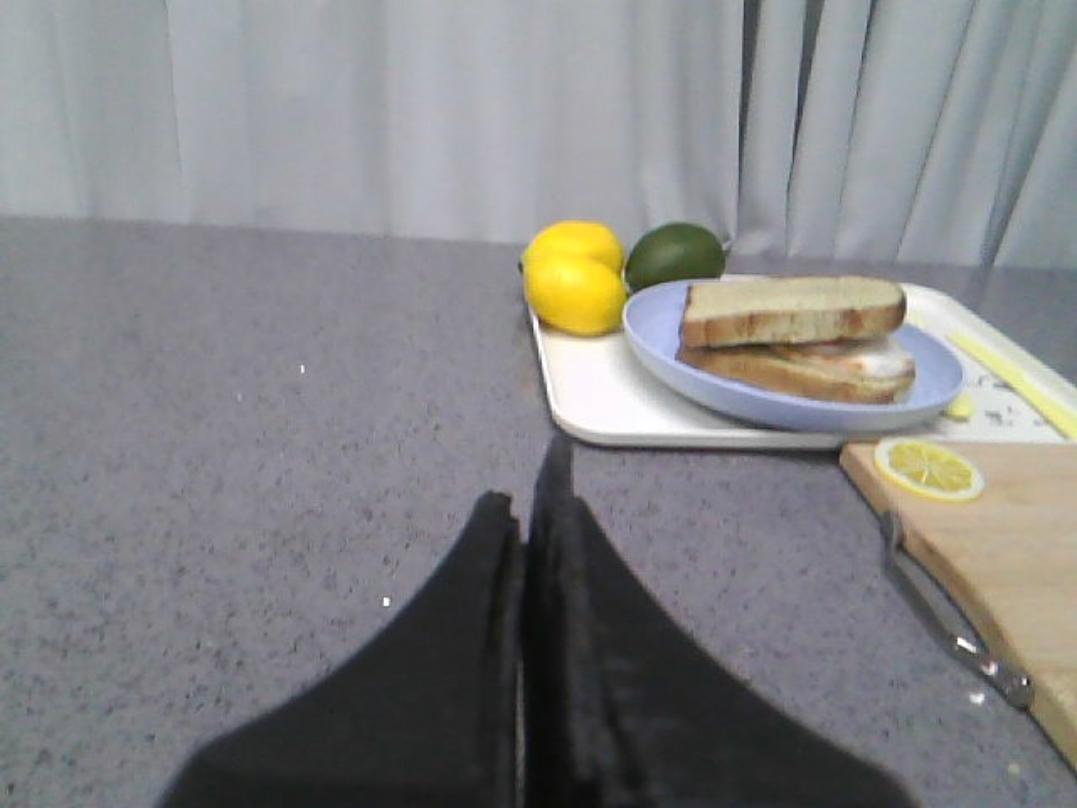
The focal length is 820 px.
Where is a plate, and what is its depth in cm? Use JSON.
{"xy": [652, 312], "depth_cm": 61.6}
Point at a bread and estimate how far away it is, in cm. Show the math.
Location: (850, 307)
Edges: (684, 315), (904, 304)
Span in pixels = √((904 - 684)² + (315 - 304)²) = 220 px
Actual span ≈ 13.7 cm
Distance from the camera = focal length · actual span / span in pixels = 820 · 13.7 / 220 = 51.1 cm
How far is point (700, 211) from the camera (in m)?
0.818
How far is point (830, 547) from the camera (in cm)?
41.8
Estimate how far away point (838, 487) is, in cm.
47.0
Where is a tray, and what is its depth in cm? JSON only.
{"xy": [603, 396], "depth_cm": 54.3}
